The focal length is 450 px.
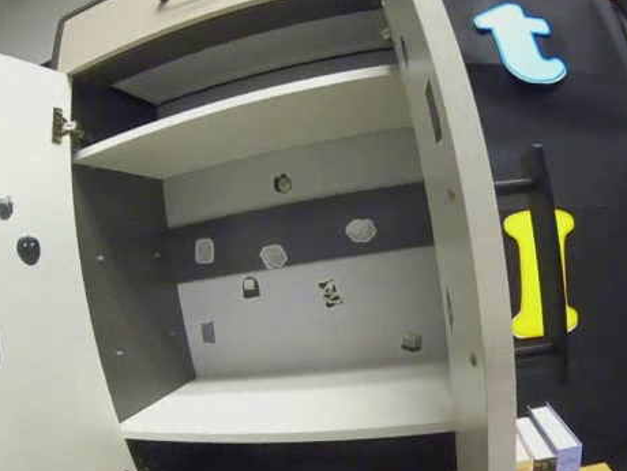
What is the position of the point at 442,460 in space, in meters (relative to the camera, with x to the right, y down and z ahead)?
(0.221, 0.432, 0.632)

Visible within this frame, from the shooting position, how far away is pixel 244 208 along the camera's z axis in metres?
0.772

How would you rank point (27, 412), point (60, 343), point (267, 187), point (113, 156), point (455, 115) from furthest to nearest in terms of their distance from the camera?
point (267, 187) → point (113, 156) → point (60, 343) → point (27, 412) → point (455, 115)

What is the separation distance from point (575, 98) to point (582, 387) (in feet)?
2.547

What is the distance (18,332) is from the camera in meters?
0.407

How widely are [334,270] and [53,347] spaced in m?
0.460

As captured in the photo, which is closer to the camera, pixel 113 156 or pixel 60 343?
pixel 60 343

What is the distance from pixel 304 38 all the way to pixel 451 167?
53.6 cm

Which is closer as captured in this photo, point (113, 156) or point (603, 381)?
point (113, 156)

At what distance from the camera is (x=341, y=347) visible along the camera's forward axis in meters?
0.728

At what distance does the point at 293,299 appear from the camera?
749 millimetres

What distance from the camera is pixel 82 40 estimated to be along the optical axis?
1.778 ft

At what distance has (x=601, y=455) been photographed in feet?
2.648

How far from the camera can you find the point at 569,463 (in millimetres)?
420

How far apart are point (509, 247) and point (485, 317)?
0.784m

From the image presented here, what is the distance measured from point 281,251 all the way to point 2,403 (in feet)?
1.703

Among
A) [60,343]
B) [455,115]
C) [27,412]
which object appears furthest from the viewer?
[60,343]

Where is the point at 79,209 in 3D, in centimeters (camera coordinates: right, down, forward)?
(-33.8, -5.4, 57.1)

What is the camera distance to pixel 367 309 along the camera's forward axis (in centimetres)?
71.8

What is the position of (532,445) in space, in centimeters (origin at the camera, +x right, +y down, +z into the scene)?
(30.0, 31.4, 47.4)

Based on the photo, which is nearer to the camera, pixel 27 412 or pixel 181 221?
pixel 27 412

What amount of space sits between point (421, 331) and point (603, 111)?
0.744 meters

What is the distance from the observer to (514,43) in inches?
35.01
